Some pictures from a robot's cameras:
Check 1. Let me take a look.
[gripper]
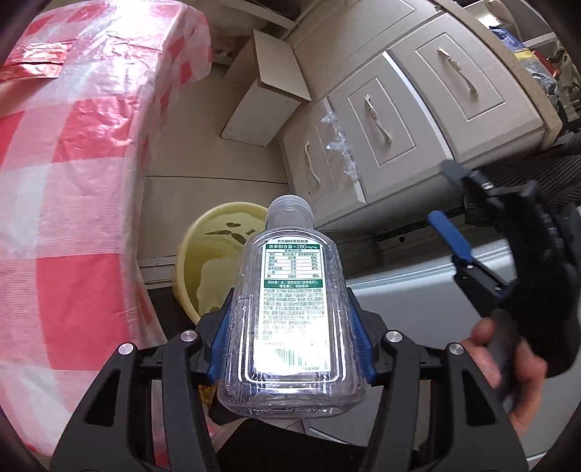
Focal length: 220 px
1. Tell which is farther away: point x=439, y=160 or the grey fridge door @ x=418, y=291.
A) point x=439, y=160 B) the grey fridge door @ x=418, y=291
A)
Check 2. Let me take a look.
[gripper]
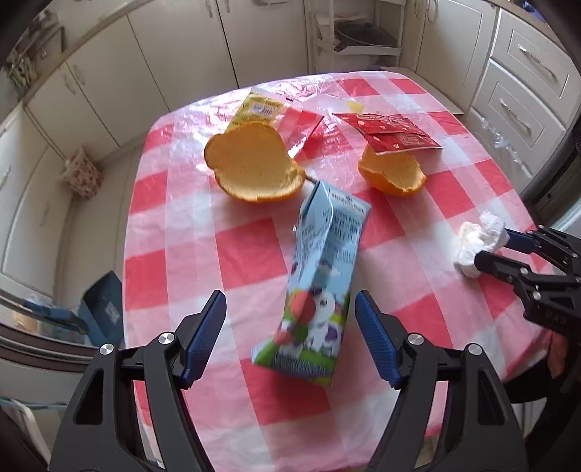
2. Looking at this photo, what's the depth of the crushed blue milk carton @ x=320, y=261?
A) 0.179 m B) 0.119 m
B)
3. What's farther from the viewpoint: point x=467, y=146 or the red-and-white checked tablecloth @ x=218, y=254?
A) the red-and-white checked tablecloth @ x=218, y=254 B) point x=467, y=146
B)
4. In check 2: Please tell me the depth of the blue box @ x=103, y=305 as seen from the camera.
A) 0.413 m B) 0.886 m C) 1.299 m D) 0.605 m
D)
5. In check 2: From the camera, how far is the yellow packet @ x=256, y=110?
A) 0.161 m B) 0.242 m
B)
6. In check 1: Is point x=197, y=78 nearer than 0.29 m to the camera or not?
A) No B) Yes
A)
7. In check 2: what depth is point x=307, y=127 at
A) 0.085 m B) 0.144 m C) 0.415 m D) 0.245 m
D)
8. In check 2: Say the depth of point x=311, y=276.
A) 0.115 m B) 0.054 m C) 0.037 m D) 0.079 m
A)
